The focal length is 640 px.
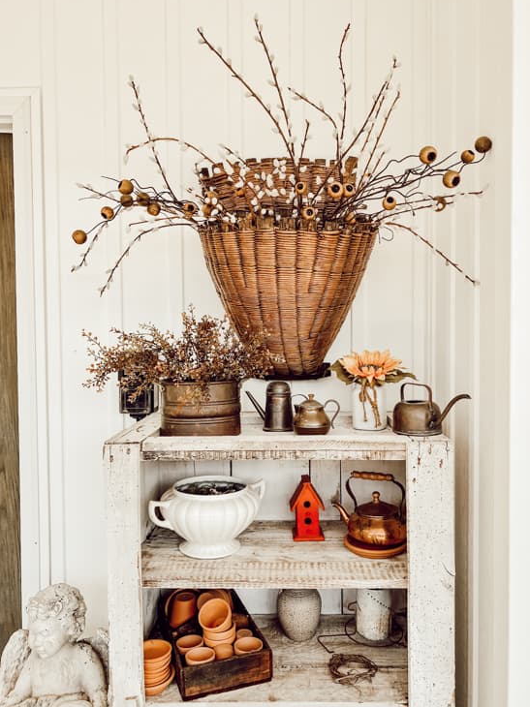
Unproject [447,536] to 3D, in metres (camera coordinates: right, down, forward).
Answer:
(0.37, 0.37, 1.31)

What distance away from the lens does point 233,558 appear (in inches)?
56.2

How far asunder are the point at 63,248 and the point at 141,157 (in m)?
0.33

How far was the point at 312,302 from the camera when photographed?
56.0 inches

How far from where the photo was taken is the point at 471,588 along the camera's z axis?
142 cm

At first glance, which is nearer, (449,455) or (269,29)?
(449,455)

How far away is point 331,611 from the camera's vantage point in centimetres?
177

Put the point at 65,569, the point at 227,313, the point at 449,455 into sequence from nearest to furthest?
the point at 449,455
the point at 227,313
the point at 65,569

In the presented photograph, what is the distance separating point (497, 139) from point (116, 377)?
1.12 meters

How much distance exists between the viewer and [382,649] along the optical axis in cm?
154

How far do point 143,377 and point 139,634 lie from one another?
1.75 feet

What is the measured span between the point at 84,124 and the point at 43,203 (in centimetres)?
25

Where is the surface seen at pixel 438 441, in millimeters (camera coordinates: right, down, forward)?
(352, 178, 1307)

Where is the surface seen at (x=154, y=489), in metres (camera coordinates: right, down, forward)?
(-0.27, 0.34, 1.61)

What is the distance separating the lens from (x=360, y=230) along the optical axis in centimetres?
142

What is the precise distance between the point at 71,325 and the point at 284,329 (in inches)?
26.7

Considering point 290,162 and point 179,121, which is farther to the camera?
point 179,121

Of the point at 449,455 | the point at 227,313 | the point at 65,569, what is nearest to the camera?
the point at 449,455

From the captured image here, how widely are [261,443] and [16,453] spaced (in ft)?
3.03

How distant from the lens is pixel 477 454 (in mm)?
1369

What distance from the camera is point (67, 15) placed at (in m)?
1.77

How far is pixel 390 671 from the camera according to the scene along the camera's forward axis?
145cm

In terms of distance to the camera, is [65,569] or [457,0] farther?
[65,569]
